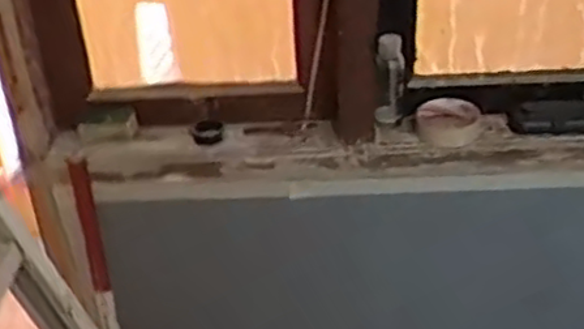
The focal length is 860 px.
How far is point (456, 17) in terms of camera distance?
1.068 metres

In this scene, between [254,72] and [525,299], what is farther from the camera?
[525,299]

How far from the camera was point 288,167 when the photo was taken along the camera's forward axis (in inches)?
44.17

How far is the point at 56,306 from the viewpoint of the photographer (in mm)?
699

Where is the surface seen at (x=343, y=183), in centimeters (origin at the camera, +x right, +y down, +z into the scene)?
(6.7, 2.5, 112.7)

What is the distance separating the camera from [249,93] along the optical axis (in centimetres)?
109.9

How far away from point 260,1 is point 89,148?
0.285 meters

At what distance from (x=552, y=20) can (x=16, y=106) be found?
664mm

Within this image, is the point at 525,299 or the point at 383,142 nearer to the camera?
the point at 383,142

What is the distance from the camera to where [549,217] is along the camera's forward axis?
1172 mm

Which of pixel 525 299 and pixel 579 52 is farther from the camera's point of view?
pixel 525 299

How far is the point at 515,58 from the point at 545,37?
4.3 centimetres

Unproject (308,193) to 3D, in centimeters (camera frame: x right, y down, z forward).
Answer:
(2.1, 3.8, 112.9)

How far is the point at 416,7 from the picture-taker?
1.065m

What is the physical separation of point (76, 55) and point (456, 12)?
19.01 inches

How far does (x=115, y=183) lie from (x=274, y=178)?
0.669ft

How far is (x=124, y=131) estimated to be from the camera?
3.590ft

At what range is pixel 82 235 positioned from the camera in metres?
1.128

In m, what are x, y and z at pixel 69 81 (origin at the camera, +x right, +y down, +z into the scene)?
(-0.290, -0.108, 1.120)

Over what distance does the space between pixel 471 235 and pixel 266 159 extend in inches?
13.52

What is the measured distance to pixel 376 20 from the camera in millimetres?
1013
